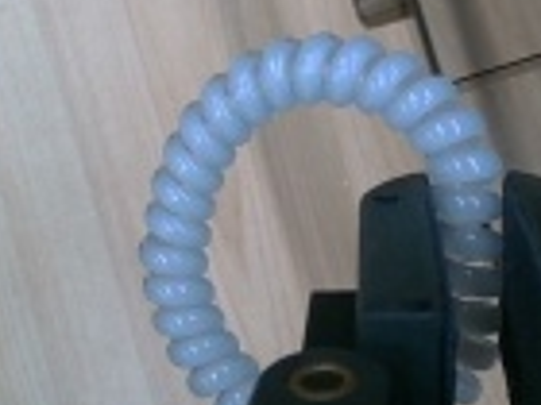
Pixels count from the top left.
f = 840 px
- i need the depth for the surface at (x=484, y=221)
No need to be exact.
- I'd estimate 4 in.
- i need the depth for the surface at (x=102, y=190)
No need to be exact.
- I'd estimate 11 in.
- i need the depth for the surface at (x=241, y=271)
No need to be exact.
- I'd estimate 11 in.
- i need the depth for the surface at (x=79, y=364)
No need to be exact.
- I'd estimate 11 in.
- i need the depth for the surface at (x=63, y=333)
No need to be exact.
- I'd estimate 11 in.
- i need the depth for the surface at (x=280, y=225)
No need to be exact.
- I'd estimate 11 in.
